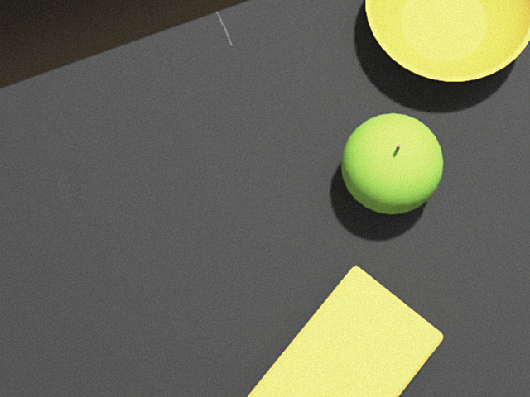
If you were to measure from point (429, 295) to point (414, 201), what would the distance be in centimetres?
7.0

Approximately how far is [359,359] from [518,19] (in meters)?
0.258

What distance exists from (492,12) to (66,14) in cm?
55.7

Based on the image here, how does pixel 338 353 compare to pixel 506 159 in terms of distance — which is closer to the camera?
pixel 338 353

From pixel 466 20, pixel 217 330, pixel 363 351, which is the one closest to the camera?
pixel 363 351

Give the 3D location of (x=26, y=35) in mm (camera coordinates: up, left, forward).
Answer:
(199, 290, 937)

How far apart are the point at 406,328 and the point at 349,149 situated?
0.387 ft

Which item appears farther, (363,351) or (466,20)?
(466,20)

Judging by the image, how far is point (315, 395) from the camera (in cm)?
47.2

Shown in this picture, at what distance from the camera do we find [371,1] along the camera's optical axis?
529 millimetres

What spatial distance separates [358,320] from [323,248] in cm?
6.1

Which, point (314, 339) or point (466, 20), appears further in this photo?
point (466, 20)

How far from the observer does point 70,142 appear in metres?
0.548

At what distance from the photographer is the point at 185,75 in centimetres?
55.6

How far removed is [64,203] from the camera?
0.537m

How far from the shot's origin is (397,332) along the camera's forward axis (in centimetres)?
47.9

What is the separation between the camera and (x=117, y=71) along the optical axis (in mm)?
559

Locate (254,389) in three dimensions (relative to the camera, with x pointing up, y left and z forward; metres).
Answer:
(-0.119, 0.006, 0.476)

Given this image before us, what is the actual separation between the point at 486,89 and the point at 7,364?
14.89 inches

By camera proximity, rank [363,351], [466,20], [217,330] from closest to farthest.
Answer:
[363,351] → [217,330] → [466,20]

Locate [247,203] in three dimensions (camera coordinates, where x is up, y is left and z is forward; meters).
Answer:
(-0.003, 0.012, 0.531)

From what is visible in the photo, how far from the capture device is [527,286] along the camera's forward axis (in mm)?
508

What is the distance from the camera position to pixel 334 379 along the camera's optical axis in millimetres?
474
